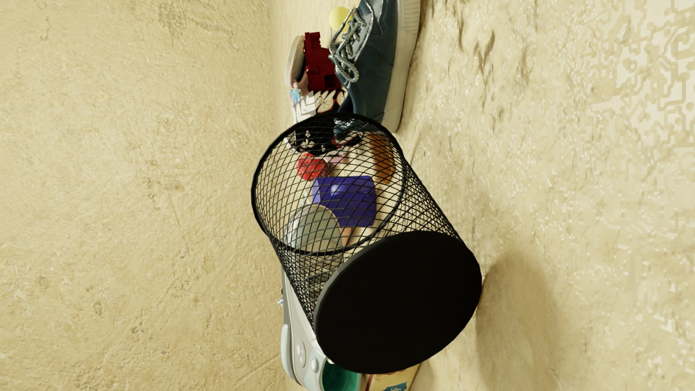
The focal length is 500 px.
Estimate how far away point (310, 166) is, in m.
1.025
